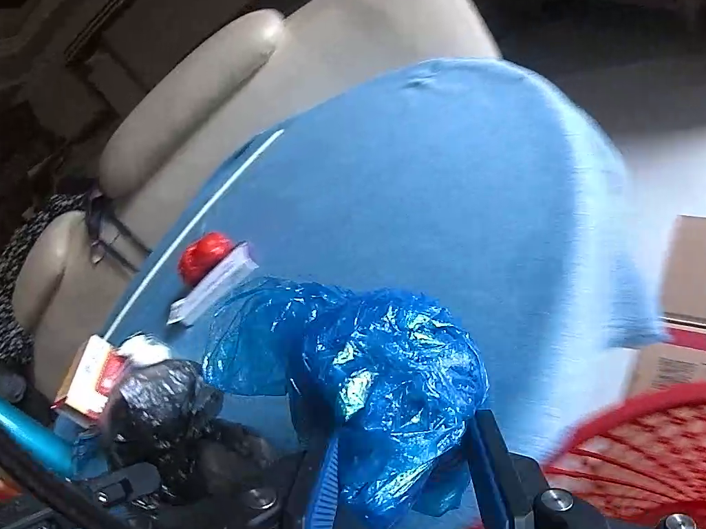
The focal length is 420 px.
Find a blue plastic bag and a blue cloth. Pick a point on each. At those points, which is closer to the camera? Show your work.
Blue plastic bag: pixel (393, 369), depth ≈ 10.3 cm
Blue cloth: pixel (458, 180), depth ≈ 29.2 cm
Compare the depths: 10.3 < 29.2
Closer to the camera: blue plastic bag
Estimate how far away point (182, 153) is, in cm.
75.6
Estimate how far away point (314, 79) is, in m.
0.735
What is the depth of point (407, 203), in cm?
31.1
